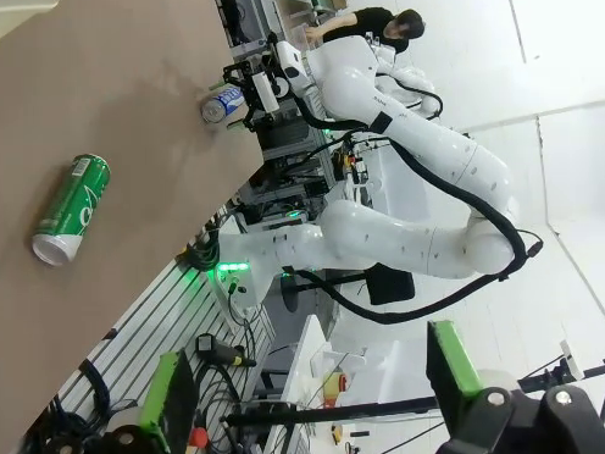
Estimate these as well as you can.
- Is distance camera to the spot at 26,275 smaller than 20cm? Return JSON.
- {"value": false}
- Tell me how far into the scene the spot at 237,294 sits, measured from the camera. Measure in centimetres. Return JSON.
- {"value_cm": 110.3}
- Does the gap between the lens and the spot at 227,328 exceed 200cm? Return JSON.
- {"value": false}
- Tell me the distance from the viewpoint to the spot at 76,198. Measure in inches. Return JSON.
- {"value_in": 18.1}
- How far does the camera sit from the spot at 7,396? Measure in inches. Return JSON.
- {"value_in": 14.1}
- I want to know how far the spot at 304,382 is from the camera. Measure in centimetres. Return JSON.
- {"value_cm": 119.5}
